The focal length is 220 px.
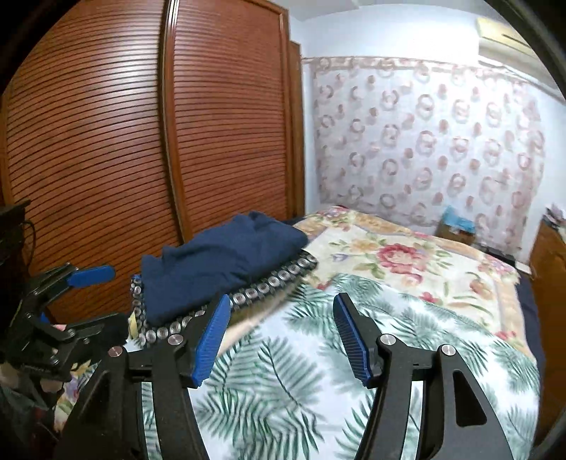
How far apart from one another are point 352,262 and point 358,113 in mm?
1474

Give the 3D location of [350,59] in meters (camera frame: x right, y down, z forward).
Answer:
(0.578, -1.617, 1.415)

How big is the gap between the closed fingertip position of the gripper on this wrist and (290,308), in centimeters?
17.3

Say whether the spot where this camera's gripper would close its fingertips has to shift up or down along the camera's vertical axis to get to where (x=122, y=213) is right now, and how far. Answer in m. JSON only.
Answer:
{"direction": "up", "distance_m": 0.131}

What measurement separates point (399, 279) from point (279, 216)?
2.524 feet

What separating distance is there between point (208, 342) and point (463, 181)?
6.442ft

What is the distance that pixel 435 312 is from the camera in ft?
1.307

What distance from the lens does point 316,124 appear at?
6.317ft

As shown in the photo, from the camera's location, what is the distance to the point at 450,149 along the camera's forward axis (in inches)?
50.47

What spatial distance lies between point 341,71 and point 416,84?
0.681 meters

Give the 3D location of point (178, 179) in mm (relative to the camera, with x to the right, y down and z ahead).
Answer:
(-405, -231, 747)

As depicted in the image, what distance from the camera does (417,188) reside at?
158.8 cm

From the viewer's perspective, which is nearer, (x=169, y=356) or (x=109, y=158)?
(x=169, y=356)

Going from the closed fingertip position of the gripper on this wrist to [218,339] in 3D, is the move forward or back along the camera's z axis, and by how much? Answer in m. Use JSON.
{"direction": "back", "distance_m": 0.040}

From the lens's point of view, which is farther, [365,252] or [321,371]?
[365,252]

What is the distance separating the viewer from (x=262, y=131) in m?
1.004

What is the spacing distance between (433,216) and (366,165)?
742 millimetres

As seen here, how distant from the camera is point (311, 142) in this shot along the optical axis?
81.07 inches

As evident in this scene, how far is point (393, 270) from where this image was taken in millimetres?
814

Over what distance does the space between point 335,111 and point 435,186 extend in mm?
1104

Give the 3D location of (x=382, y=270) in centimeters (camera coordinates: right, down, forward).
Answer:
(37.9, 11.8, 81.3)

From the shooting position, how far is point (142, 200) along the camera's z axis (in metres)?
0.674

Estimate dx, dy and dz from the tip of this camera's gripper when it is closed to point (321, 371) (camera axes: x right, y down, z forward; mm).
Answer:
(36, 100, 72)

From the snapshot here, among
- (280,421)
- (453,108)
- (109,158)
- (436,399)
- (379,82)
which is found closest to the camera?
(436,399)

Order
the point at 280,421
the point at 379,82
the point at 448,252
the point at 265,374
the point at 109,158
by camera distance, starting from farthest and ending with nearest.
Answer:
the point at 379,82
the point at 448,252
the point at 109,158
the point at 265,374
the point at 280,421

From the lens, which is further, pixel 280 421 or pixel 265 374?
pixel 265 374

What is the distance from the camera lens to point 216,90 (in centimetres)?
72.7
